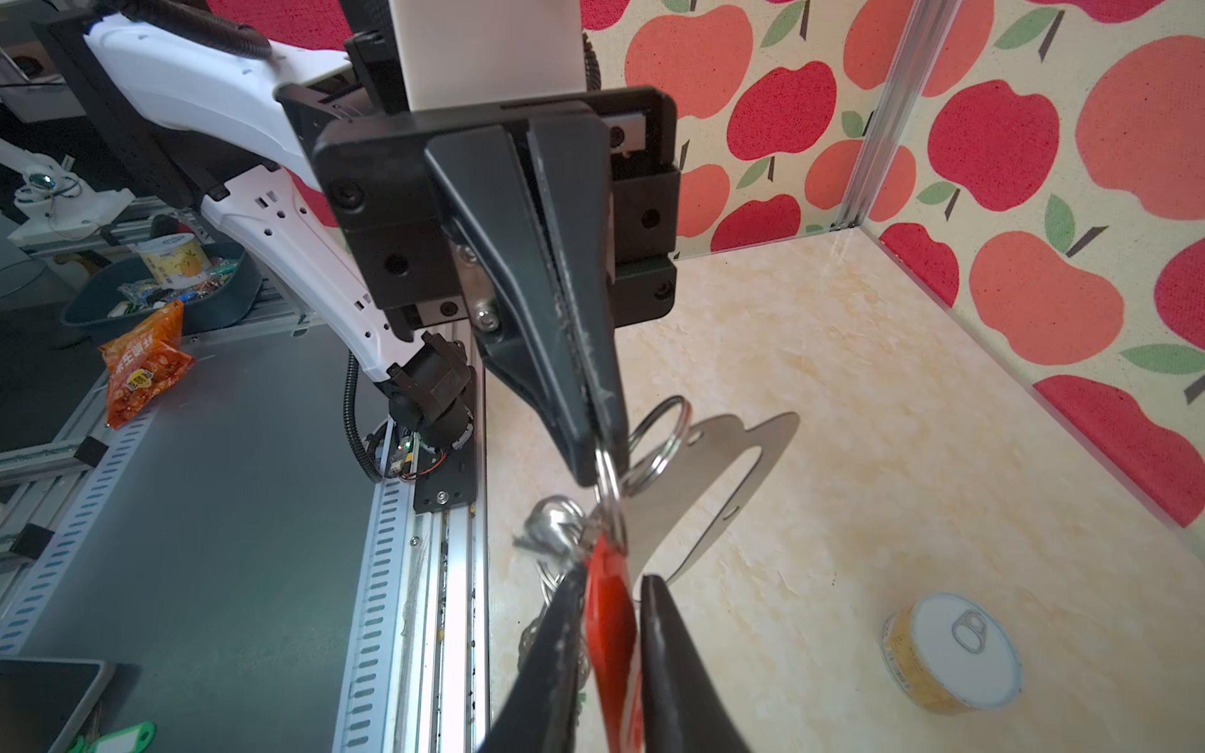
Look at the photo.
Suppose you tipped the photo onto its side so its top edge faced right. Which of the orange snack packet @ (146, 361) or the red tag @ (609, 645) would sit nearer the left edge?
=> the red tag
Where should a robot be, left or right of the pull-tab tin @ (951, 651), to push it away from the side edge of the picture it's nearest?
=> right
When painting this scene from back to front, would the red tag @ (609, 645) be painted after the orange snack packet @ (146, 361)?
=> yes
Suppose each object is pasted where the other one was. Is the red tag @ (609, 645) now to the right or left of the orange snack packet @ (146, 361)?
=> left
Once the image is turned upside down by a half-turn rotation, is the orange snack packet @ (146, 361) on the right or left of the red tag @ (609, 645)?
=> right
